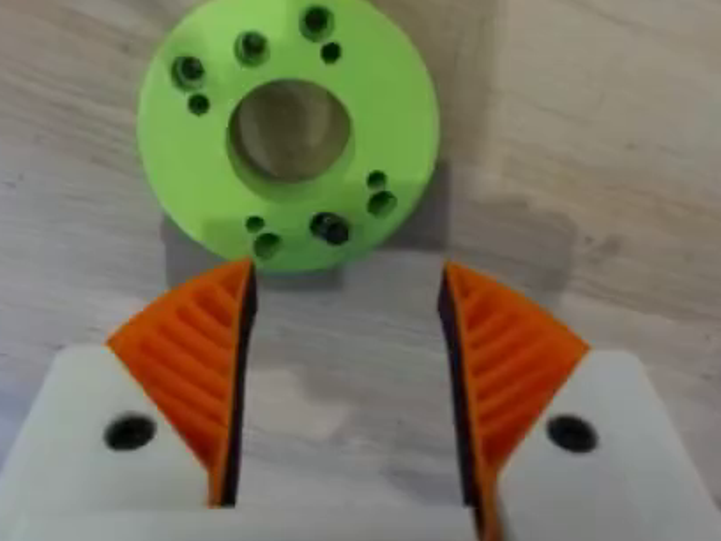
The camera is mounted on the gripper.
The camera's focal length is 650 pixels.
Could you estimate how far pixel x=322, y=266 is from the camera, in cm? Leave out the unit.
21.3

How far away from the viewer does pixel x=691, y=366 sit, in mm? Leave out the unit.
277

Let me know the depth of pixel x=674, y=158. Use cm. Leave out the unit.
23.2

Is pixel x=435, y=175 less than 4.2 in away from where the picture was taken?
no

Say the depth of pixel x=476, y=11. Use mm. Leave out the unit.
202

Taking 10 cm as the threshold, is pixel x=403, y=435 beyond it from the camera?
yes

